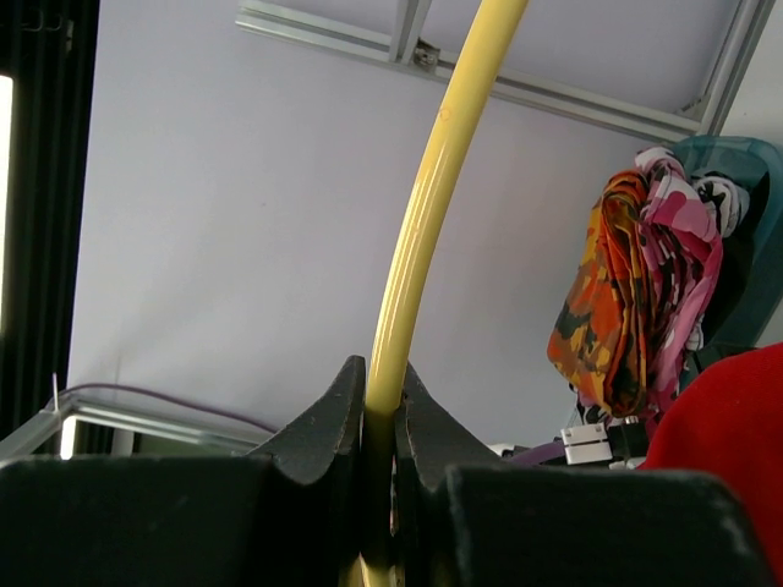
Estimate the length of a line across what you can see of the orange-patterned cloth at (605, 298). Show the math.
Real size: about 25.4 cm
Edges: (593, 399), (622, 173)
Size in pixels = sqrt((622 - 593)^2 + (399 - 173)^2) = 228 px
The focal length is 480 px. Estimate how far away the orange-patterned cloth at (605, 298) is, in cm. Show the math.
Depth = focal length * real size / size in pixels = 480 * 25.4 / 228 = 53.5 cm
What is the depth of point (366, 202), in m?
0.771
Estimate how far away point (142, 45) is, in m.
0.696
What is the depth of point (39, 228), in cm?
225.7
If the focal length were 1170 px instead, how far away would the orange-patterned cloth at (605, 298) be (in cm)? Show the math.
Depth = focal length * real size / size in pixels = 1170 * 25.4 / 228 = 130.3 cm
